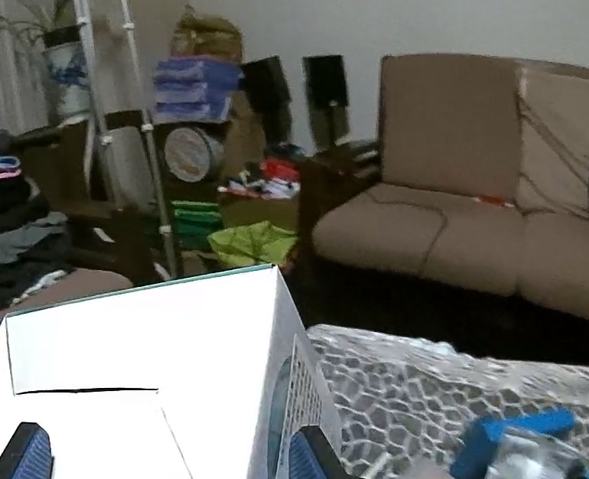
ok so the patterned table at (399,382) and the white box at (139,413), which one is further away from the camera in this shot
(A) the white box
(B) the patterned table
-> B
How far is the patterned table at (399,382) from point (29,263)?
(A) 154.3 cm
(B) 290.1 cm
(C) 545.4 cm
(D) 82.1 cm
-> D
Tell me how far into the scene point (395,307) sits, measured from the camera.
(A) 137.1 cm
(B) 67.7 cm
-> A
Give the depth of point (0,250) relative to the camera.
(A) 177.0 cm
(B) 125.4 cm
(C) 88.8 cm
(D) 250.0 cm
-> C
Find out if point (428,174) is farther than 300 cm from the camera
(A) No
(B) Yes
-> A
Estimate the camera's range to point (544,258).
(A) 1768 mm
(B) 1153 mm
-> B
